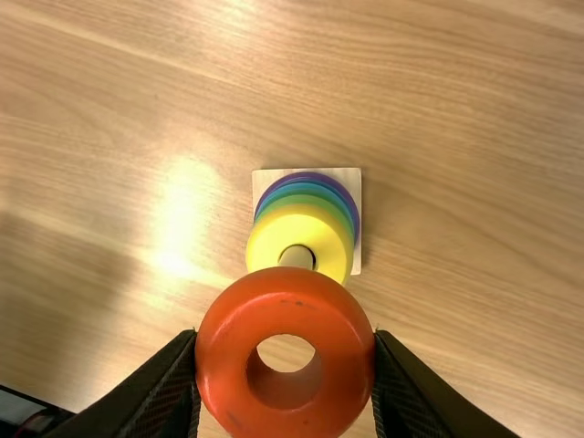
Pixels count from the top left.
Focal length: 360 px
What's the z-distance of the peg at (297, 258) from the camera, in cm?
About 14.7 cm.
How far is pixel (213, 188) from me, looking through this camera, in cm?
About 29.7 cm.
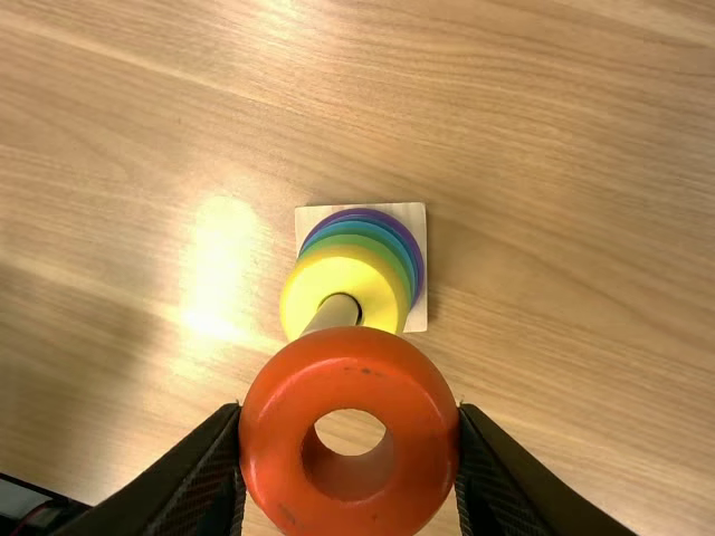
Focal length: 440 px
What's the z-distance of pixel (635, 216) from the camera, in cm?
About 27.8 cm.
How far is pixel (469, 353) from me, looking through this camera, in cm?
About 30.2 cm.
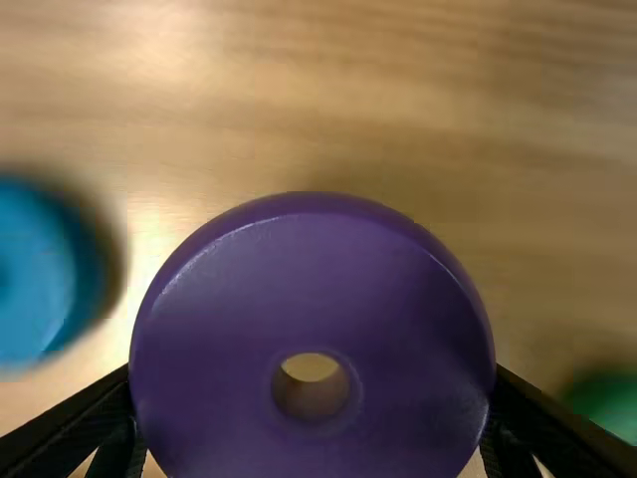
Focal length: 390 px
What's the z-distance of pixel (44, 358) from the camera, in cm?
About 12.2 cm.
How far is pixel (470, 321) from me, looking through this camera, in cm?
About 7.0 cm.
